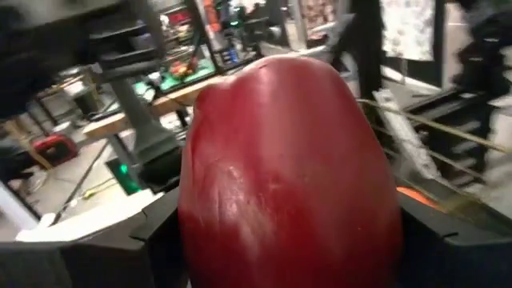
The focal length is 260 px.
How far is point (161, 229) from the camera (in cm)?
6.8
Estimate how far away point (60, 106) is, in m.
4.40
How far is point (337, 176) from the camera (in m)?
0.06
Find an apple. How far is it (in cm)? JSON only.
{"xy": [288, 176], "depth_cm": 6.2}
